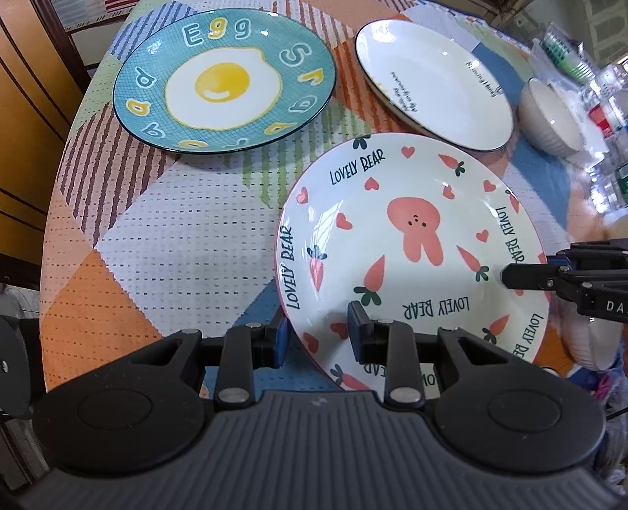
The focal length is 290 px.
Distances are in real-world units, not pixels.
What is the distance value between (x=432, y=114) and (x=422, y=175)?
0.115 m

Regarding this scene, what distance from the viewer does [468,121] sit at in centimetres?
28.1

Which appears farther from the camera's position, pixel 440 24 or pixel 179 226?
pixel 440 24

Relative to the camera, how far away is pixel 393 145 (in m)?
0.195

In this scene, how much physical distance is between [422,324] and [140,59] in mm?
328

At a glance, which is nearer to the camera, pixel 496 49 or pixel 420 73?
pixel 420 73

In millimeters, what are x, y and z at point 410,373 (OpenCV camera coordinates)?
(25, 35, 70)

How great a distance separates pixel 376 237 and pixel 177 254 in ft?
0.455

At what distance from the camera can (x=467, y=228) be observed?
0.658ft

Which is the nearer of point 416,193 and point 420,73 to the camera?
point 416,193

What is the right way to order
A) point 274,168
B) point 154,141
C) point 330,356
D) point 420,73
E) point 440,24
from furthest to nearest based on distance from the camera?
point 440,24 > point 420,73 > point 274,168 > point 154,141 > point 330,356

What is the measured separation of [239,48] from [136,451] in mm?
317

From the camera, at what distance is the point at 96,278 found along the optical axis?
173mm

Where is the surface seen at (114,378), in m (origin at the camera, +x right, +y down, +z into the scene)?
(-0.053, 0.035, 0.056)

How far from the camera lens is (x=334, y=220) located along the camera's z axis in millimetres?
184

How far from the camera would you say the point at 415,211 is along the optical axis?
200mm

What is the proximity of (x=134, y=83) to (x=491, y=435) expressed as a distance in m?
0.313

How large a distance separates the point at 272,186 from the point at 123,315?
0.491 feet

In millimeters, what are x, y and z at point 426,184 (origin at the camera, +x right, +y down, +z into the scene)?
(80, -44, 205)

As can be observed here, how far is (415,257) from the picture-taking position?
0.188m

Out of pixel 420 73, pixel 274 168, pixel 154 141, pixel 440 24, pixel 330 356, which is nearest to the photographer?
pixel 330 356

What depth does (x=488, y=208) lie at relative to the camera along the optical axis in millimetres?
201

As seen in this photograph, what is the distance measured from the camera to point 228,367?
7.2 cm
